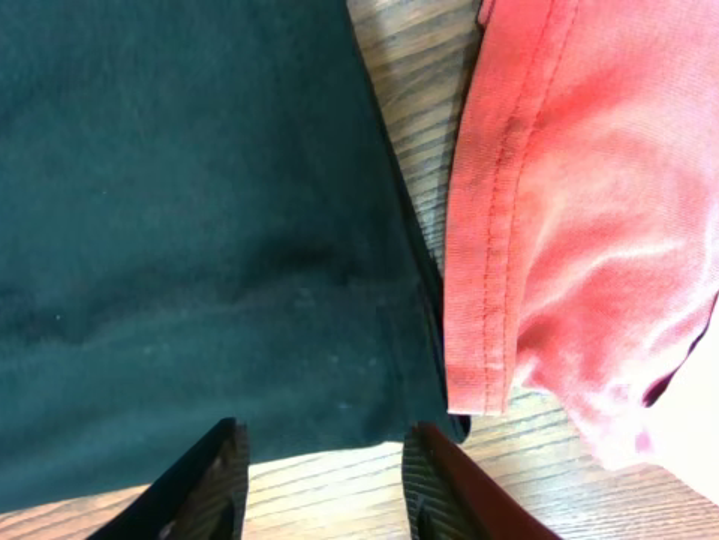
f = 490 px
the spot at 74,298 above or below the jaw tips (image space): above
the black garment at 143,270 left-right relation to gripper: left
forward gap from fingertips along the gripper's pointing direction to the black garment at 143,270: 0.081 m
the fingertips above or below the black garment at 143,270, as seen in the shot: below
